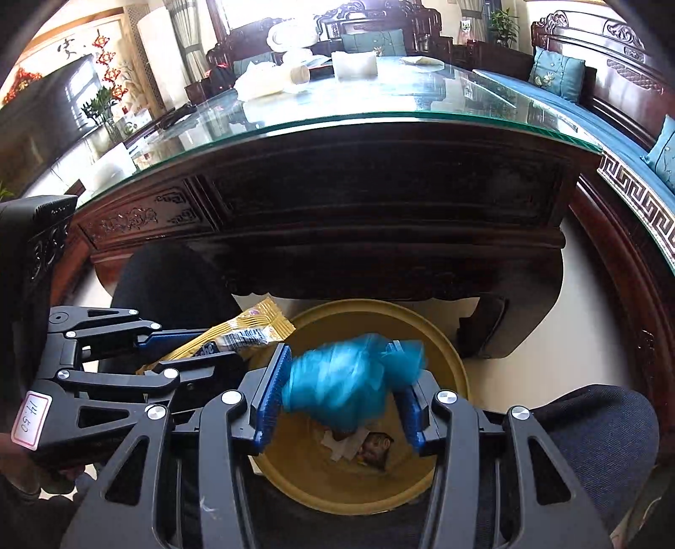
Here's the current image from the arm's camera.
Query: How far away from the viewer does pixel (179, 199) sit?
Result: Roughly 0.303 m.
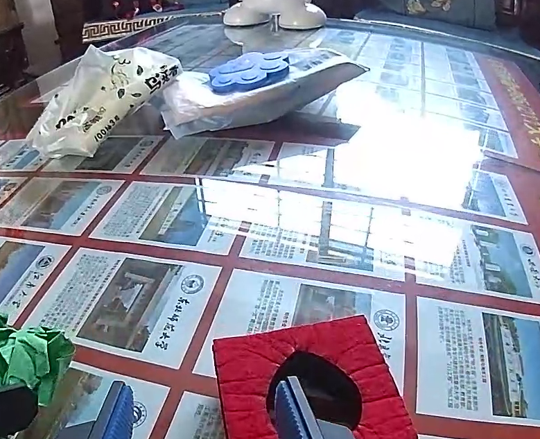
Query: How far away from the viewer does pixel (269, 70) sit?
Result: Roughly 0.406 m.
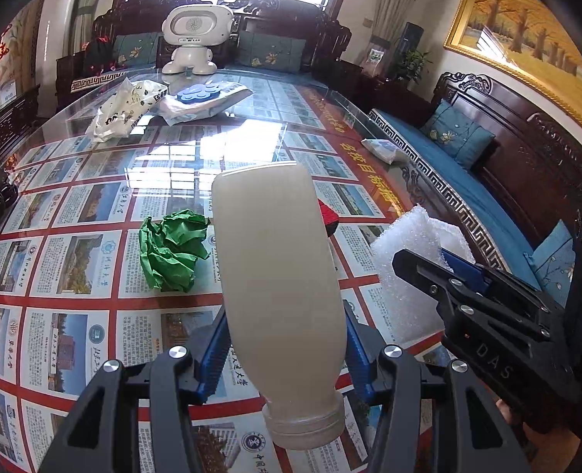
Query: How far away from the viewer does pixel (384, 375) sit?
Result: Roughly 0.066 m.
